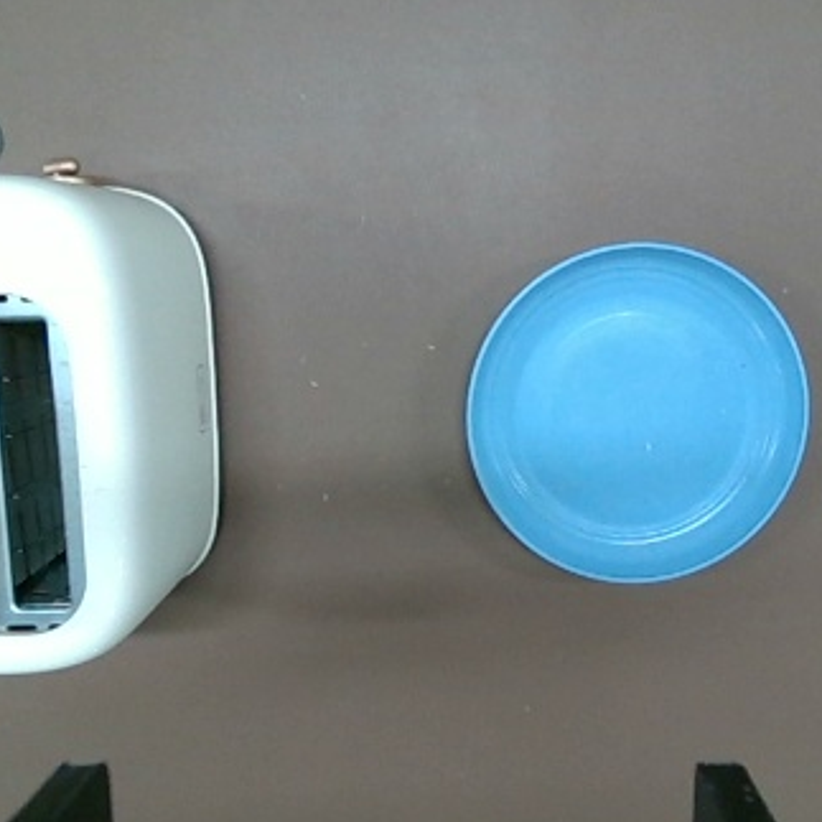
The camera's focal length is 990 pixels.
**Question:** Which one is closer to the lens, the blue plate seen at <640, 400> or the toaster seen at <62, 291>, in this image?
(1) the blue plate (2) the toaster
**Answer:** 2

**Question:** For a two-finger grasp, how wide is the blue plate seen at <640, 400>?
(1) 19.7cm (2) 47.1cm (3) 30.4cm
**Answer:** 1

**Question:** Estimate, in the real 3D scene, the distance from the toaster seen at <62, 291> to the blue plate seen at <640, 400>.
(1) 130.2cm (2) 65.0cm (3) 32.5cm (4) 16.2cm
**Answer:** 3

